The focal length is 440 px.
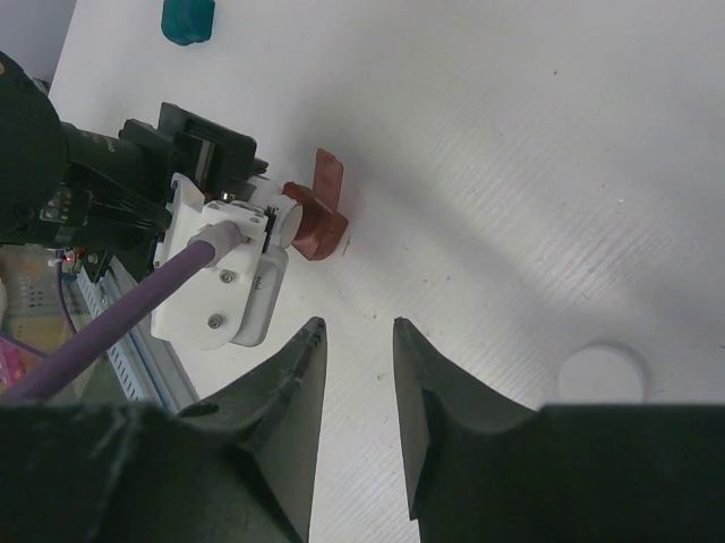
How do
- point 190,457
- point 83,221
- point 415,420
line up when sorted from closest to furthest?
point 190,457, point 415,420, point 83,221

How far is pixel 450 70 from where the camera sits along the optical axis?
0.282 m

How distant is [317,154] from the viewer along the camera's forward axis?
300mm

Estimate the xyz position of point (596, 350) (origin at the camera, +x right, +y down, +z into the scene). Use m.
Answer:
(0.121, 0.039, 0.228)

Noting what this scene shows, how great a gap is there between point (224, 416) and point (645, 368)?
22.1 cm

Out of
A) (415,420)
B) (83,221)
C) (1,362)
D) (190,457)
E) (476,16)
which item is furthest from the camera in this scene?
(1,362)

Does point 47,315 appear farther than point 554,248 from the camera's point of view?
Yes

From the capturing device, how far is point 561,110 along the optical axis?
9.52 inches

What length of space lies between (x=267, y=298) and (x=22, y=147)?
0.093 m

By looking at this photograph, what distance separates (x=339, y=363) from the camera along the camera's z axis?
335 mm

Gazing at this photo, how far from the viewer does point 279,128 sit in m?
0.374

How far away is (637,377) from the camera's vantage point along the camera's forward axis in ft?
0.712

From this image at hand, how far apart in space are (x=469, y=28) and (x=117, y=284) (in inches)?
19.40

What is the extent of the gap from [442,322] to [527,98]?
14.3cm

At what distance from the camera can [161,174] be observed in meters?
0.212

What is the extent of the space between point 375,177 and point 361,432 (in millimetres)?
186

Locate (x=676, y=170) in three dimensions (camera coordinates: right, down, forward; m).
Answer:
(0.151, -0.050, 0.211)

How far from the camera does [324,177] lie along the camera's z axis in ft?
0.996

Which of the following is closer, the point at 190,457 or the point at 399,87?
the point at 190,457

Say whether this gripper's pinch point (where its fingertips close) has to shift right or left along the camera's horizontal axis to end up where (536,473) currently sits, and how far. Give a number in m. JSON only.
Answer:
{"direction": "right", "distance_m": 0.016}

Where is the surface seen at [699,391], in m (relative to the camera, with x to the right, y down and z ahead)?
(0.157, 0.055, 0.205)

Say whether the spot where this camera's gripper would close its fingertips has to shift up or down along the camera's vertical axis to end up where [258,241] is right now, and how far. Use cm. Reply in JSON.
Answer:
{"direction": "up", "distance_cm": 2.9}

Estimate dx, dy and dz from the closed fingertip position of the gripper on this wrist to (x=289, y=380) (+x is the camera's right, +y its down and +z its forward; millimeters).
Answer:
(-14, 4, -59)

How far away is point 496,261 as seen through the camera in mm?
263

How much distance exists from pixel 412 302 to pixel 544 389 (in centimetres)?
9.7

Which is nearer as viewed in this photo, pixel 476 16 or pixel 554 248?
pixel 554 248

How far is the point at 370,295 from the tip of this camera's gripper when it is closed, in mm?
168
